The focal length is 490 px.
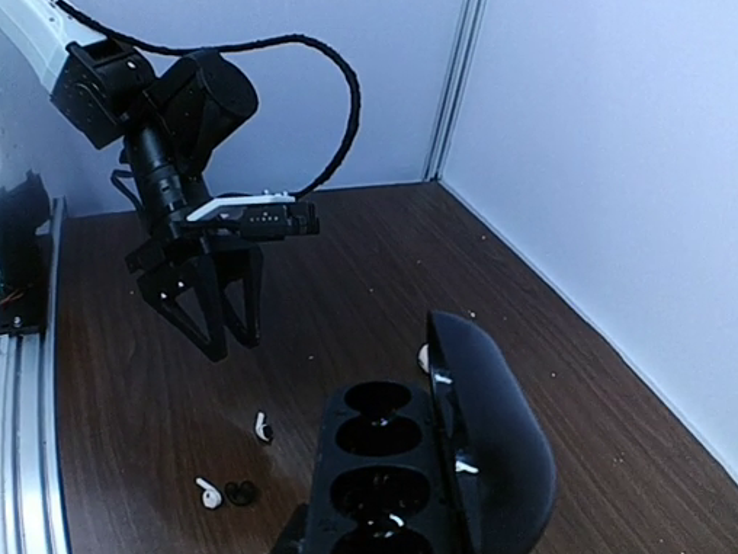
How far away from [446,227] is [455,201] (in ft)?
0.362

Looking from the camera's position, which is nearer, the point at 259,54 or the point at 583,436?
the point at 583,436

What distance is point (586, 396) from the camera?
0.570m

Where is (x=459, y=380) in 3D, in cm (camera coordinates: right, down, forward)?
(1.5, 1.7, 8.0)

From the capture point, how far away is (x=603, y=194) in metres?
0.661

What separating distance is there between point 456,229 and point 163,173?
578mm

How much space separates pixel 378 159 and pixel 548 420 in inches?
24.04

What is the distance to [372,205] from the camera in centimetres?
85.2

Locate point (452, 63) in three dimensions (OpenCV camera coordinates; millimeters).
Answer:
(161, -411, 881)

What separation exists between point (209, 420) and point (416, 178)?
71.7 cm

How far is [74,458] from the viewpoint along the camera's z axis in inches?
15.19

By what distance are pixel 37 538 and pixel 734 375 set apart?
780 millimetres

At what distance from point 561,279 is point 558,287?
1.4 centimetres

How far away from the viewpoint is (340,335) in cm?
58.9

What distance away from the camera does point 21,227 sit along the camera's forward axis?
46.7 cm

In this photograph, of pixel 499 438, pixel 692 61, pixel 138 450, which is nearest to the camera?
pixel 499 438

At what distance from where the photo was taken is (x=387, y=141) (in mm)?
935

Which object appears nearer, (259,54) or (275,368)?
(275,368)

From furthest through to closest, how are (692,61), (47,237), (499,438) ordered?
(47,237)
(692,61)
(499,438)

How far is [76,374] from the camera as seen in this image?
461 mm

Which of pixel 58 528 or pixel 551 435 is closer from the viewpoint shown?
pixel 58 528

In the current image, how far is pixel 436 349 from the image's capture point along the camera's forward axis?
93mm

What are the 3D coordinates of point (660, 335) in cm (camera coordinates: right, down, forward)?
(40.6, 8.3, 60.3)
